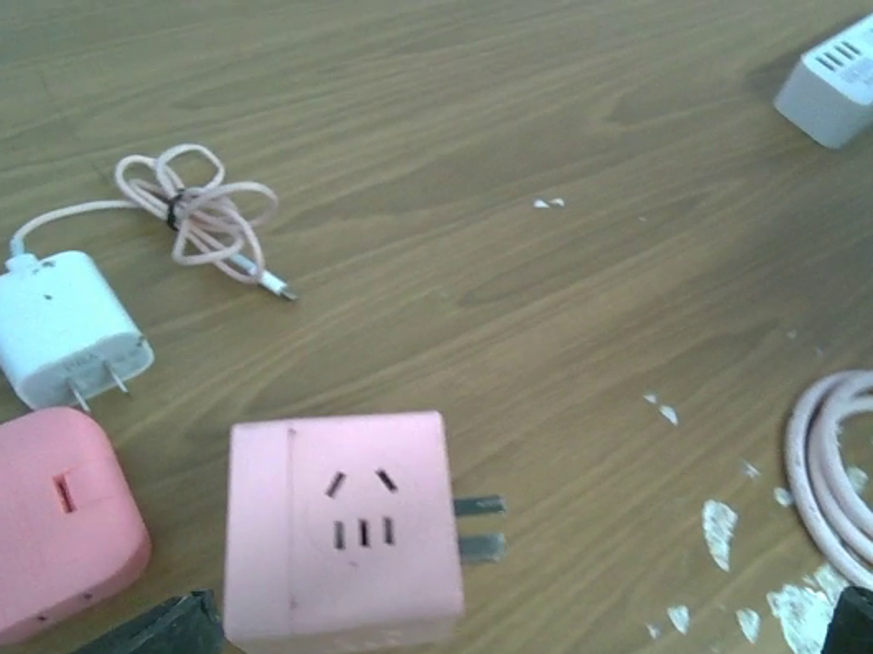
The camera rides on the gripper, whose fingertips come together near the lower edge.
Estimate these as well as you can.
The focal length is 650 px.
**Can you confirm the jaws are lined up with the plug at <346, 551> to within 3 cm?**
no

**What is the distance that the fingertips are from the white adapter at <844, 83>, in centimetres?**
39.4

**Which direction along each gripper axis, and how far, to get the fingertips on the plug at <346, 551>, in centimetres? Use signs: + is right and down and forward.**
(-4.5, 3.5, 6.4)

